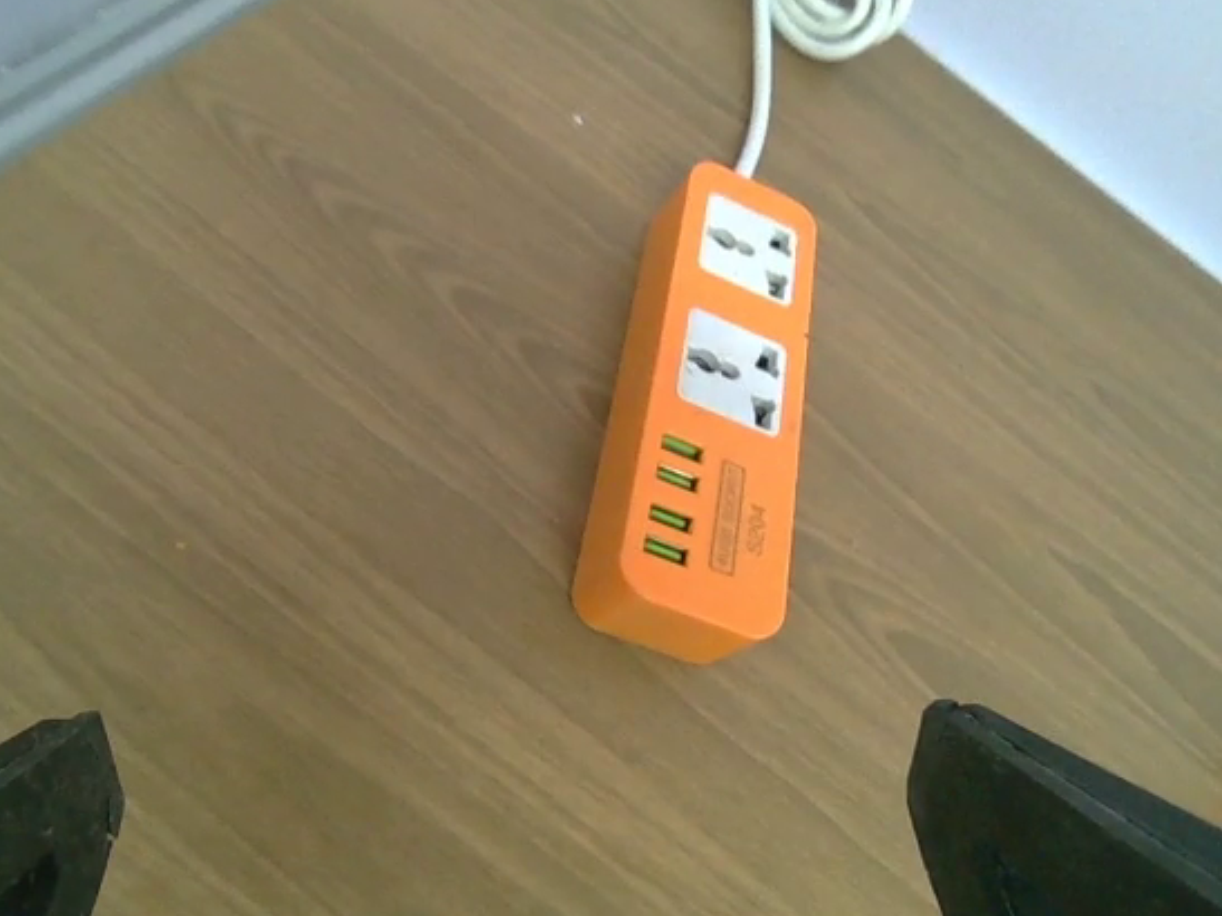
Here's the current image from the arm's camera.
The orange power strip: how wide (inches)? Leave out the unit.
2.1
Distance of the orange power strip from the lens (inches)? Leave out the unit.
9.7
